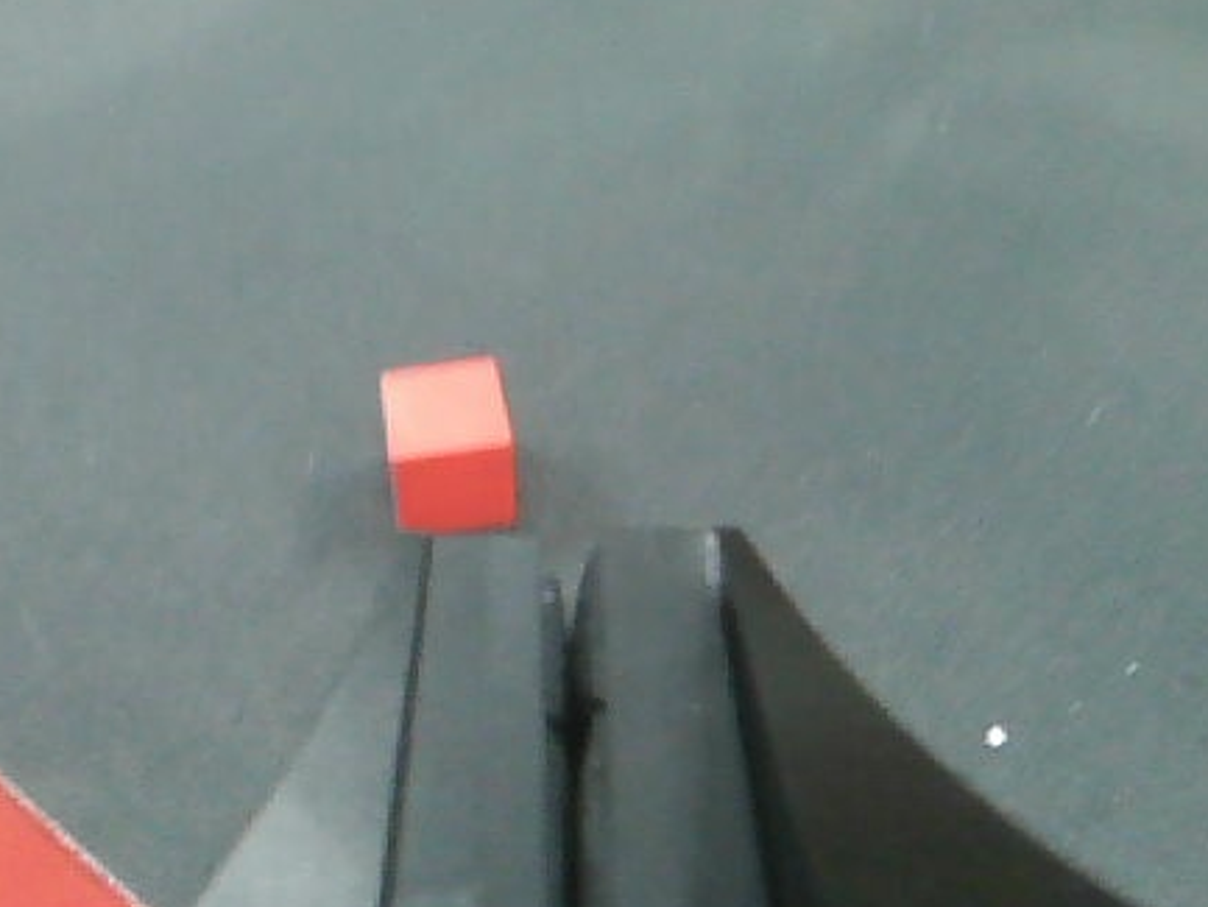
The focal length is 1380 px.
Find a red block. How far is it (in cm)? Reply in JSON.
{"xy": [450, 447], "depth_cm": 39.3}
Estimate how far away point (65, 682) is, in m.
0.371
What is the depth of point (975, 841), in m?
0.077
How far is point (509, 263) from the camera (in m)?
0.521
